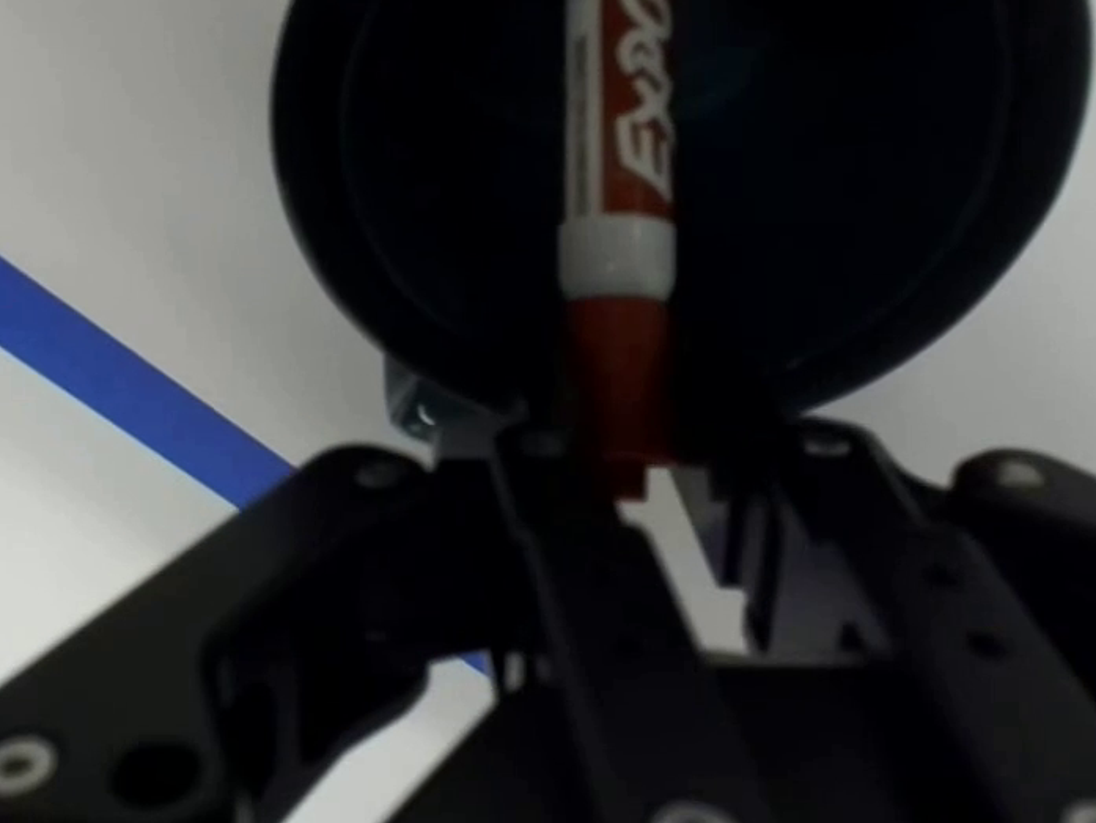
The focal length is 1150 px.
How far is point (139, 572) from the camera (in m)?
0.343
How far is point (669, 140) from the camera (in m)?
0.169
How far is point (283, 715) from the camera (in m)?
0.102
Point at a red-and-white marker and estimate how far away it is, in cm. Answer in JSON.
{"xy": [617, 235], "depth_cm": 16.4}
